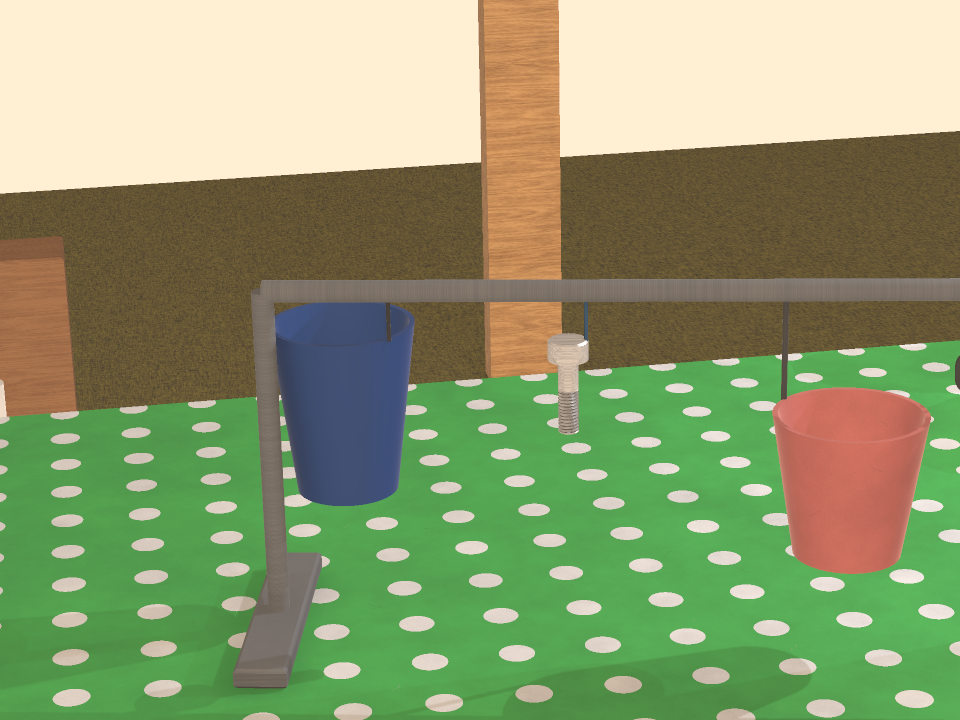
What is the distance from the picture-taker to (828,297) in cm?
126.6

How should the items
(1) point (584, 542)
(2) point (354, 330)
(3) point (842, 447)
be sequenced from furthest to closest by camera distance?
(1) point (584, 542) → (2) point (354, 330) → (3) point (842, 447)

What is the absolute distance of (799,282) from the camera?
1267 millimetres

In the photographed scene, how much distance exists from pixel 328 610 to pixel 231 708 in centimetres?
12.9

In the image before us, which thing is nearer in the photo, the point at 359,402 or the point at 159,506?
the point at 359,402

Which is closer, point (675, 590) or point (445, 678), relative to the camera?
point (445, 678)

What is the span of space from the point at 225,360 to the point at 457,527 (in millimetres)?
3138

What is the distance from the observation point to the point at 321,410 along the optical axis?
130.4cm

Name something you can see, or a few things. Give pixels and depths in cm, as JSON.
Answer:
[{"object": "cup", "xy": [344, 397], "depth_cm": 129.9}]

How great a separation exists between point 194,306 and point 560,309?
91.8 cm

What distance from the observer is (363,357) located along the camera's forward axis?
129.1cm

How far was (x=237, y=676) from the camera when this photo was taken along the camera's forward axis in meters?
1.28

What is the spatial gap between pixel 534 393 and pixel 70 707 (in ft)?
1.80

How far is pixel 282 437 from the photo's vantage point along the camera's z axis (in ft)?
5.40

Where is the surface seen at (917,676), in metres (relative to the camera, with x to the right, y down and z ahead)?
(0.242, 0.175, 1.282)

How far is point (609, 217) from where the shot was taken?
18.018ft

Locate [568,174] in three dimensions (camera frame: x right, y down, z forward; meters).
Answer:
(0.224, -0.470, 5.870)

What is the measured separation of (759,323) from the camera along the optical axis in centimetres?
473.3
